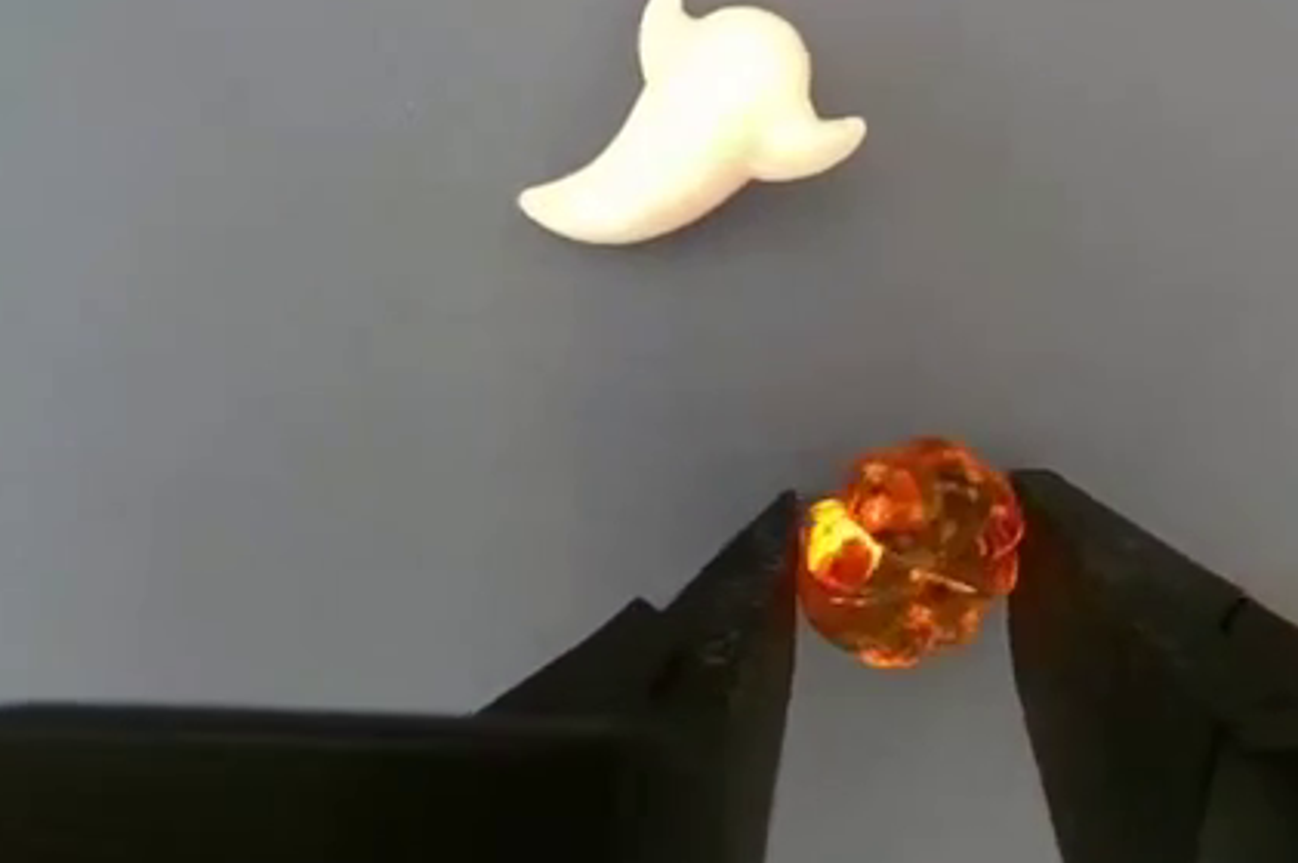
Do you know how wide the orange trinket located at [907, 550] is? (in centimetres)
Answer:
Looks like 2.3 centimetres.
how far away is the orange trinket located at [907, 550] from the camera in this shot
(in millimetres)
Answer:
It's about 92 millimetres away.
